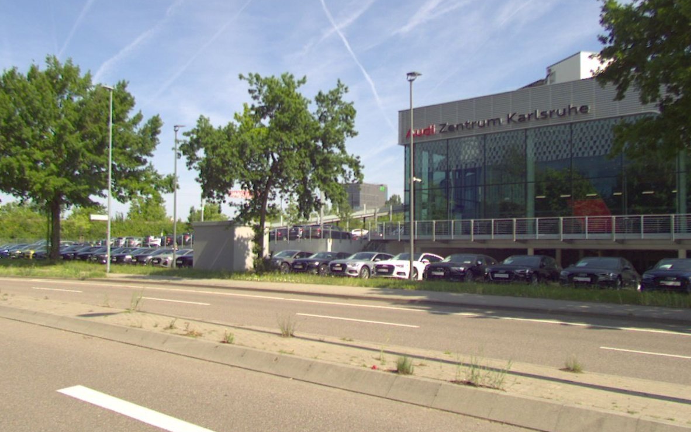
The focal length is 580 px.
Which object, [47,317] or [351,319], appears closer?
[47,317]

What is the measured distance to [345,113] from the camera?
83.7 ft

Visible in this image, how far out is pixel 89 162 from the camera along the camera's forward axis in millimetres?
34935

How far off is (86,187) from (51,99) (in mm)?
8074

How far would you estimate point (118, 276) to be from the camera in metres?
30.1

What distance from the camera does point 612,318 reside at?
1332 cm

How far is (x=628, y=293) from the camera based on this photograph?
16576 millimetres

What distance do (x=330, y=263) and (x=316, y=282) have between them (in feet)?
13.6

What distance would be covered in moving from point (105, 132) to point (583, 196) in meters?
40.0

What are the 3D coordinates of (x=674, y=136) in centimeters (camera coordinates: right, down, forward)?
(997, -235, 1866)

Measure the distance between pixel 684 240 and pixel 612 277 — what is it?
1604 centimetres

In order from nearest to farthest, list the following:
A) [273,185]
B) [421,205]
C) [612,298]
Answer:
[612,298] → [273,185] → [421,205]

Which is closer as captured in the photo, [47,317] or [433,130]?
[47,317]

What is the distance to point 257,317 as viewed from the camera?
11.4 meters

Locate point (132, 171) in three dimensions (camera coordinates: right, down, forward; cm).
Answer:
(-1424, -291, 3812)

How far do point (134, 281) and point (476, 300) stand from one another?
1571 cm

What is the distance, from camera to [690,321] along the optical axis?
41.9ft

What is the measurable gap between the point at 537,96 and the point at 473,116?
4.22 metres

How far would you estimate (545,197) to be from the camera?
175 feet

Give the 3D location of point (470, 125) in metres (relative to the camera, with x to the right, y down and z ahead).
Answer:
(8.34, -5.88, 40.14)

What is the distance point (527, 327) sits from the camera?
1119 cm

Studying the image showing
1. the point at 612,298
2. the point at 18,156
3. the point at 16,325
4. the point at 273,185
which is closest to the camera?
the point at 16,325

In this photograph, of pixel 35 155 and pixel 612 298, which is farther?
pixel 35 155
